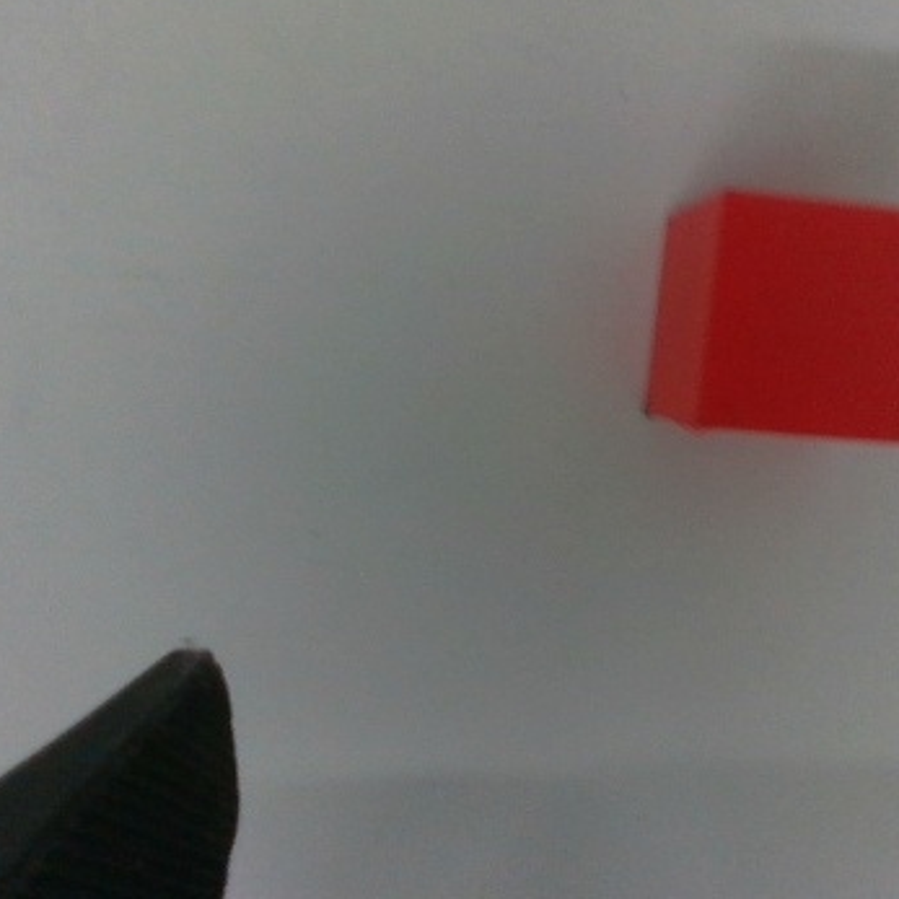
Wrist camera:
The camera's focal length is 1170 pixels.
1. Are my finger tips less than 30 centimetres off from the red cube near [796, 317]?
Yep.
